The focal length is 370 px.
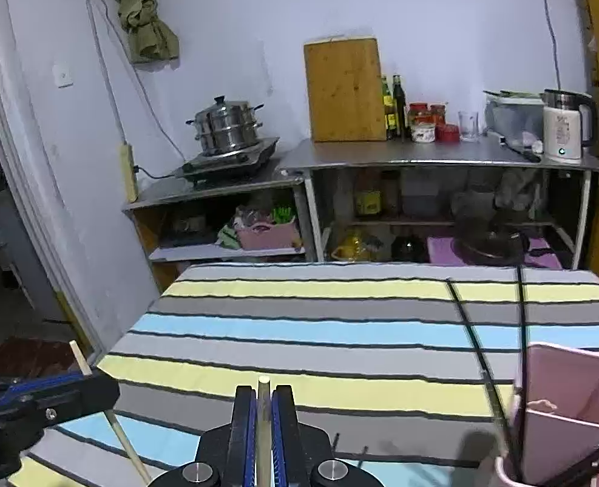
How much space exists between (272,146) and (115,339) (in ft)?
3.392

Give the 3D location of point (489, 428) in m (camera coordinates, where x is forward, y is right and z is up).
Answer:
(0.299, 0.192, -0.169)

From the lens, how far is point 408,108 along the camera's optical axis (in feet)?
4.765

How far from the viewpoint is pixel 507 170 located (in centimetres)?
134.9

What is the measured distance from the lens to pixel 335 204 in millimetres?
1563

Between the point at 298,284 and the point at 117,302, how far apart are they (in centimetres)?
110.6

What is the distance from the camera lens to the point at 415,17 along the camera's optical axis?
1302mm

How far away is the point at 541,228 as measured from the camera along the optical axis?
137.8cm

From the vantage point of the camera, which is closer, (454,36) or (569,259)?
(569,259)

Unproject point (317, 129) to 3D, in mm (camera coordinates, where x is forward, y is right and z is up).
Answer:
(1574, 83, 495)

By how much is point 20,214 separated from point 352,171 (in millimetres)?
1329

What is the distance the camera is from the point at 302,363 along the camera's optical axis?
0.428 meters

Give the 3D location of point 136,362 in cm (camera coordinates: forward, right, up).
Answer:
(47.0, -22.8, -16.3)

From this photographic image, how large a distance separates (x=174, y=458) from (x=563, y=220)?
5.248 ft

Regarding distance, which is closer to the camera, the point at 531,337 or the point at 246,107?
the point at 531,337

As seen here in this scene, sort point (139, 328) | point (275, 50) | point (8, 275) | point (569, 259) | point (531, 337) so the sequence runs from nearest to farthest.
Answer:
1. point (531, 337)
2. point (139, 328)
3. point (569, 259)
4. point (275, 50)
5. point (8, 275)

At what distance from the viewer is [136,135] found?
1.472 metres

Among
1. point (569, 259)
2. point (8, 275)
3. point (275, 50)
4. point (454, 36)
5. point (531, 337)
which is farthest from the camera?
point (8, 275)

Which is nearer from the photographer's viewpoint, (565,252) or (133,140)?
(565,252)

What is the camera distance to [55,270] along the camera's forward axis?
1.221m

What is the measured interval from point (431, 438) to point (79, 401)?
1.001 ft

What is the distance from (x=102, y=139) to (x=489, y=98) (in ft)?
4.922

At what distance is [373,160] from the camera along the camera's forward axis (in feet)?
3.945
